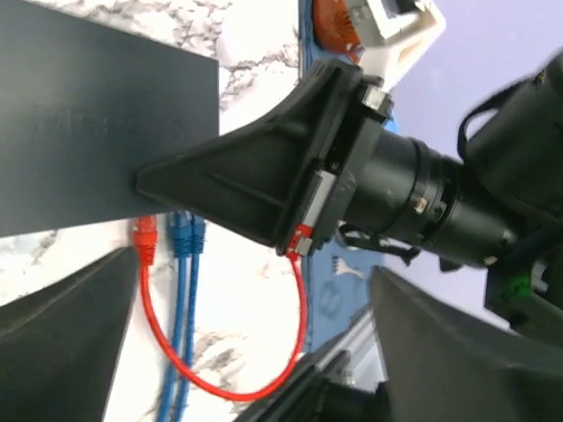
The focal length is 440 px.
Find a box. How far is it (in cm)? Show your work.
Pixel: (77, 115)
Endpoints: (74, 18), (94, 222)
Size in the image = √((94 − 74)² + (222 − 18)²) = 205 px
Actual size ≈ 9.6 cm
Depth = focal length × actual size ÷ size in the image = 440 × 9.6 ÷ 205 = 20.6 cm
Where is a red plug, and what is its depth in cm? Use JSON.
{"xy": [144, 240], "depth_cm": 26.2}
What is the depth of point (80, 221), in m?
0.212
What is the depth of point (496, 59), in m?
0.645
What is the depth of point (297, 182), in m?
0.222
